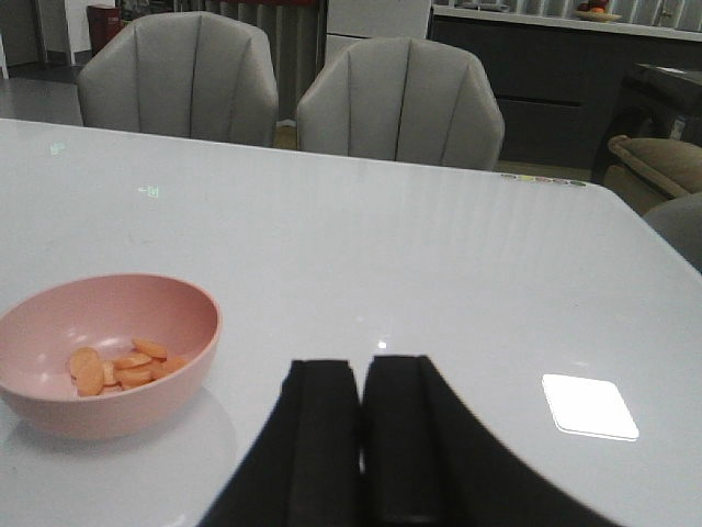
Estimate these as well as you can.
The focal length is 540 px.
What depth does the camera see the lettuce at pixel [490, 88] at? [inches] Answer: Not in view
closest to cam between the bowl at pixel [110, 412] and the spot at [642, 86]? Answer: The bowl at pixel [110, 412]
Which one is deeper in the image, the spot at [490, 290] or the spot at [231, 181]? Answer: The spot at [231, 181]
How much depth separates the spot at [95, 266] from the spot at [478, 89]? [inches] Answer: 28 inches
